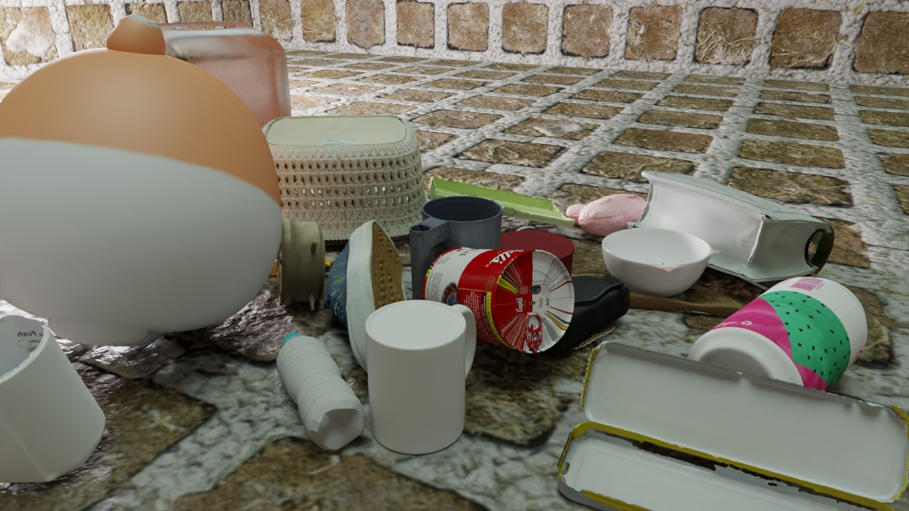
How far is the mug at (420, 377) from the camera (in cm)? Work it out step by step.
Endpoints: (420, 300), (420, 455)
True size ≈ 12.1 cm
Apparent size = 455 − 300 = 155 px
Focal length ≈ 650 px
Distance = focal length × true size ÷ apparent size = 650 × 12.1 ÷ 155 = 50.7 cm
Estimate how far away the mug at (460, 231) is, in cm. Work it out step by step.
Endpoints: (422, 209), (422, 298)
True size ≈ 9.3 cm
Apparent size = 298 − 209 = 89 px
Distance = focal length × true size ÷ apparent size = 650 × 9.3 ÷ 89 = 67.9 cm
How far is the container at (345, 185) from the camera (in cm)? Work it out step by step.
Endpoints: (276, 174), (422, 174)
True size ≈ 19.6 cm
Apparent size = 422 − 276 = 146 px
Distance = focal length × true size ÷ apparent size = 650 × 19.6 ÷ 146 = 87.3 cm
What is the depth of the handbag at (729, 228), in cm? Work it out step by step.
Endpoints: (642, 173), (832, 245)
True size ≈ 24.7 cm
Apparent size = √((832 − 642)² + (245 − 173)²) = 203 px
Distance = focal length × true size ÷ apparent size = 650 × 24.7 ÷ 203 = 79.1 cm
